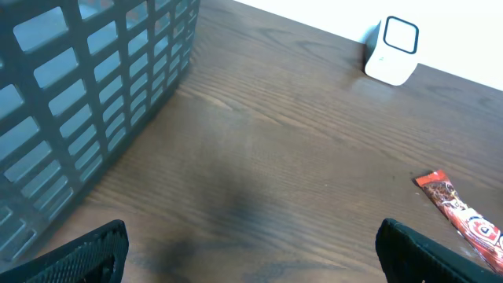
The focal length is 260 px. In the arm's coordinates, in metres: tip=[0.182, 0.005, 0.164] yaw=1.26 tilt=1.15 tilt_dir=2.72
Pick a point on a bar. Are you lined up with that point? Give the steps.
Bar: at (460, 220)
Spot straight below the gripper: below the image
Gap right in the image ≈ 0.332 m
Gap up in the image ≈ 0.101 m
Image right, in the arm's axes = (cos(yaw), sin(yaw)) = (cos(1.26), sin(1.26)) = (0.306, 0.952)
Image up, in the arm's axes = (-sin(yaw), cos(yaw)) = (-0.952, 0.306)
Move = gap right × image right + gap up × image up = 0.332 × (0.306, 0.952) + 0.101 × (-0.952, 0.306) = (0.005, 0.347) m
Target = tip + move = (0.182, 0.005) + (0.005, 0.347) = (0.187, 0.352) m
Length of the move = √(0.005² + 0.347²) = 0.347 m
Lined up (within 0.02 m)? 0.347 ≥ 0.02, so no
